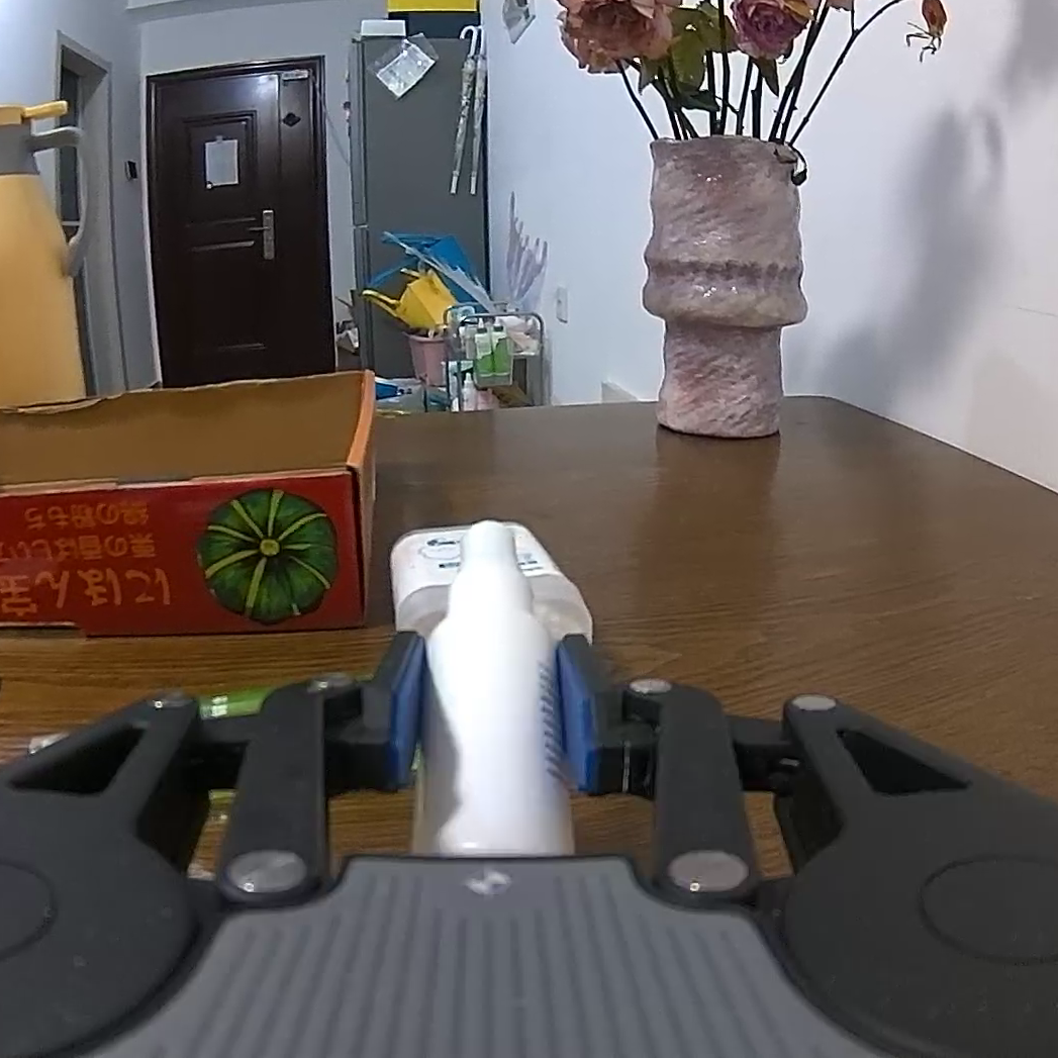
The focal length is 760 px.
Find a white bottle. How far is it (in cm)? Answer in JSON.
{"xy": [490, 736], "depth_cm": 11.2}
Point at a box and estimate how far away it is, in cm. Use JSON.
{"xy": [193, 508], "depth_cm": 28.9}
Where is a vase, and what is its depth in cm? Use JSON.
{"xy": [727, 238], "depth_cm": 53.5}
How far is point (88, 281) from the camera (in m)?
3.629
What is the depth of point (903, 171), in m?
0.596
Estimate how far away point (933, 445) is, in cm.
57.5
